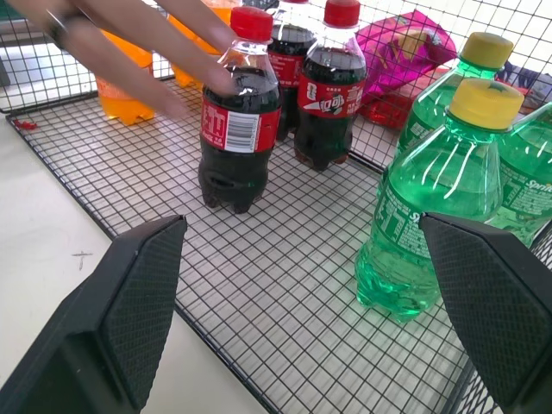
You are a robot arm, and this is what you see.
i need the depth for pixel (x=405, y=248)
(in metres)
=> The camera sees pixel (x=405, y=248) at a depth of 0.200 metres.
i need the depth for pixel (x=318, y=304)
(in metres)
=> The camera sees pixel (x=318, y=304) at a depth of 0.252 metres.
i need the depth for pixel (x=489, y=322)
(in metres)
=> The camera sees pixel (x=489, y=322) at a depth of 0.071 metres.
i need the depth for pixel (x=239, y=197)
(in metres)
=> The camera sees pixel (x=239, y=197) at a depth of 0.294 metres.
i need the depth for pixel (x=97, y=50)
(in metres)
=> The camera sees pixel (x=97, y=50) at a depth of 0.173 metres.
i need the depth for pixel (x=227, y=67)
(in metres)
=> The camera sees pixel (x=227, y=67) at a depth of 0.242 metres.
